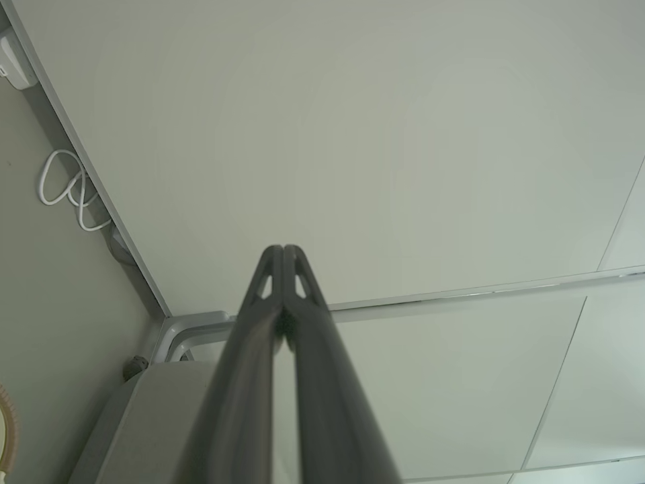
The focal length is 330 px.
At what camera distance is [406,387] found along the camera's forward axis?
1.08 metres

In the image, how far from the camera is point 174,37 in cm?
53.0

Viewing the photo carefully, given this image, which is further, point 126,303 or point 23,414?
point 126,303

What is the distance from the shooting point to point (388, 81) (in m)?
0.60

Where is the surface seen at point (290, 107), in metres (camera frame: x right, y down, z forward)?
(-0.060, -0.255, 0.610)

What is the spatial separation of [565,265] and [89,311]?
1.14 metres

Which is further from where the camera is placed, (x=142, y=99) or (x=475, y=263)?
(x=475, y=263)

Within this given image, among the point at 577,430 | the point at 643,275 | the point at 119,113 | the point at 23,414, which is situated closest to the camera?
the point at 23,414

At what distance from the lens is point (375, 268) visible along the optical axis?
83.2 cm

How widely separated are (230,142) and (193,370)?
51.1 cm

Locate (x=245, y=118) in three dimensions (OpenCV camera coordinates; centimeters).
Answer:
(-14.7, -23.9, 61.4)

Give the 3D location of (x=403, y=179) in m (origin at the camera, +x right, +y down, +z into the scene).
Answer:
(0.171, -0.132, 0.707)

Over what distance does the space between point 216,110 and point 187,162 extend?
0.416 ft

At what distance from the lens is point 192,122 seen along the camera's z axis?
1.999 feet

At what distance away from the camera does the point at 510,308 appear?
0.91 metres

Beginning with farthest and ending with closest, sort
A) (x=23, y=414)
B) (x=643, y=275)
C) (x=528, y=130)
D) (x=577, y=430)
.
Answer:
1. (x=577, y=430)
2. (x=643, y=275)
3. (x=528, y=130)
4. (x=23, y=414)

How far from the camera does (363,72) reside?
0.59m

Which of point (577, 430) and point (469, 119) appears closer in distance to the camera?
point (469, 119)

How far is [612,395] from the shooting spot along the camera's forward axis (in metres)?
1.15

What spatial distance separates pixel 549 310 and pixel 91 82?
119.7cm

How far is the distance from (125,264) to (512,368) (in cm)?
116.1

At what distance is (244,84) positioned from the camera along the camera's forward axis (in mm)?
581

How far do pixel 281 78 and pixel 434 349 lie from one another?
832mm
